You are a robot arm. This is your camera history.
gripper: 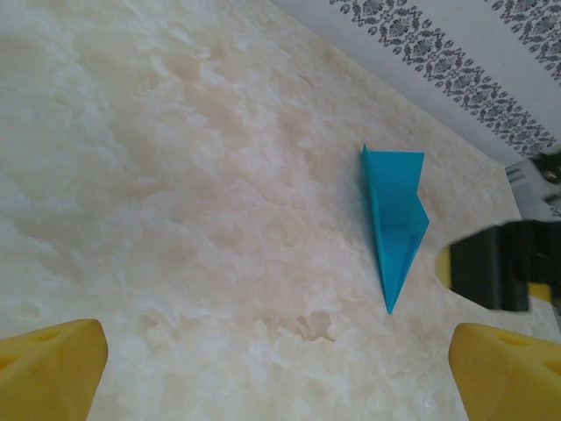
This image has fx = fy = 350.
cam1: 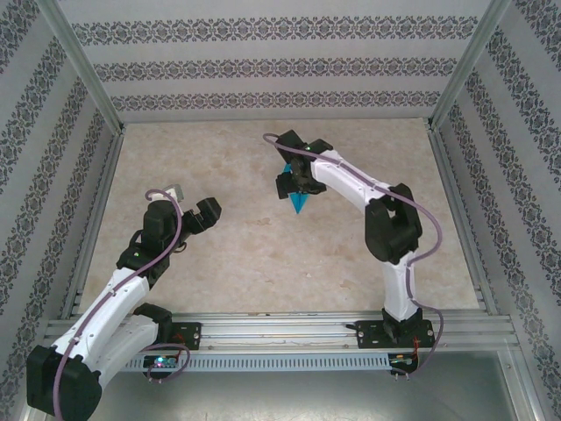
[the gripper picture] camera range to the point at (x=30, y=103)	24.1 centimeters
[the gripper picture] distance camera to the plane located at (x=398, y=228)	41.1 centimeters
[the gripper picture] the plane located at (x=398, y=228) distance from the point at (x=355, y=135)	14.3 centimeters
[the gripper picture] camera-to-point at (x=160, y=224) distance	26.2 centimeters
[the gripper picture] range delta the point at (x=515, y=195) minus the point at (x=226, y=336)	56.7 centimeters
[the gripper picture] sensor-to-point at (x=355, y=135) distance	47.3 centimeters
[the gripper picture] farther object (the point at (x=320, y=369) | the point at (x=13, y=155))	the point at (x=320, y=369)
